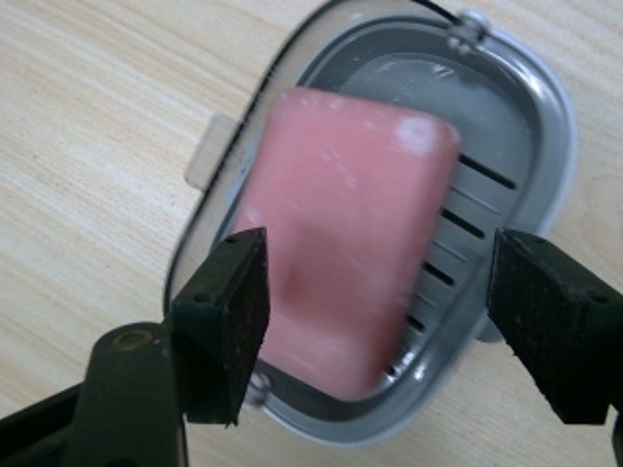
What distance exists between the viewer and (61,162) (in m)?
0.192

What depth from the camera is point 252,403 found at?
0.420 ft

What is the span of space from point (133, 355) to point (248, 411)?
13.7cm

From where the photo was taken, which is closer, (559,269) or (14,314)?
(559,269)

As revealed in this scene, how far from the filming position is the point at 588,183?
5.90 inches

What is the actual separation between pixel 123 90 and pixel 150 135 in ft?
0.071

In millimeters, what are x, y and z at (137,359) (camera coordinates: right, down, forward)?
(-26, 19, 65)

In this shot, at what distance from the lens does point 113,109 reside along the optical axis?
0.604 feet

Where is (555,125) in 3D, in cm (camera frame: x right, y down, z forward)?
(6.9, -3.0, 11.3)

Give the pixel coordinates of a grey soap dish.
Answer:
(544, 127)

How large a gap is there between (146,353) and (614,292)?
0.250 ft

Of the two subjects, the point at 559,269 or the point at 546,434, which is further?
the point at 546,434

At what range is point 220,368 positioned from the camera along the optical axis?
0.235 ft

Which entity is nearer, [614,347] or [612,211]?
[614,347]

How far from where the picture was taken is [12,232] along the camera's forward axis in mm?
201

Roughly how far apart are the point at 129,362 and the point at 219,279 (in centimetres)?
2.0

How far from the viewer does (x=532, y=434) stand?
16.5 cm

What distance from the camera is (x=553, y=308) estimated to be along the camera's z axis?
0.071 m
